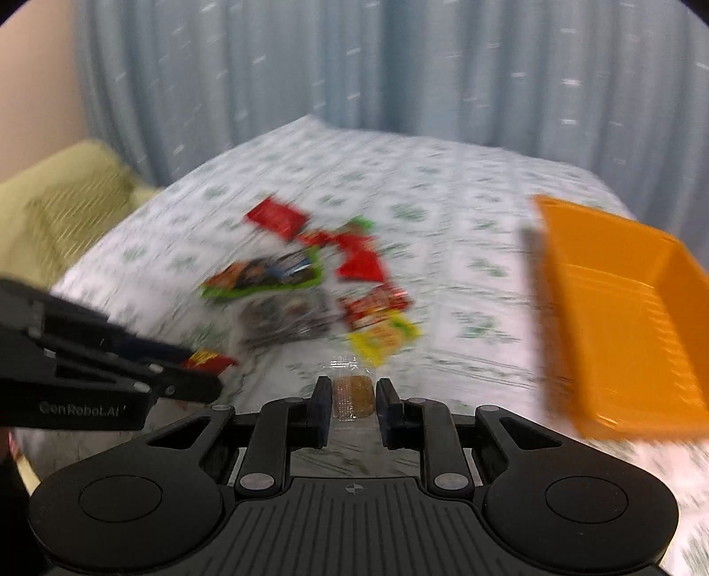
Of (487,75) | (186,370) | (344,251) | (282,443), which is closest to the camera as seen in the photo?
(282,443)

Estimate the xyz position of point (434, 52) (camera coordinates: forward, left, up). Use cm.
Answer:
(57.7, -18.6, 58.1)

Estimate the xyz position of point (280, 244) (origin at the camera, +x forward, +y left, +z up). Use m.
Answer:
(0.344, 0.077, 0.066)

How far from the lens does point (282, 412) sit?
8.7cm

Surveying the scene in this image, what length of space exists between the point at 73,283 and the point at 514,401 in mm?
482

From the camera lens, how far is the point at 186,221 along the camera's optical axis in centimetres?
40.2

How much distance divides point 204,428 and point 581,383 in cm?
16.5

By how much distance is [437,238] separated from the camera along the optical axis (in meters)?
0.346

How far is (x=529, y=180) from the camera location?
498mm

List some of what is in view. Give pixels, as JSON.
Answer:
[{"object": "small clear-wrapped brown snack", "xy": [353, 396]}]

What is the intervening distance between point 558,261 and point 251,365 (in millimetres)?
231

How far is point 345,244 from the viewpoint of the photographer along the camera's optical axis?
311 millimetres

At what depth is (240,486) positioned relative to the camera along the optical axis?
0.055 m

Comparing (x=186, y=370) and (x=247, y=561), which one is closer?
(x=247, y=561)

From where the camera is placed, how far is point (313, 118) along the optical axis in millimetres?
781

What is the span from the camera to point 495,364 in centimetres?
21.7

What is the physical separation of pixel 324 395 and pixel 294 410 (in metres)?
0.022

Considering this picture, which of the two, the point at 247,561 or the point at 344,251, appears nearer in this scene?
the point at 247,561
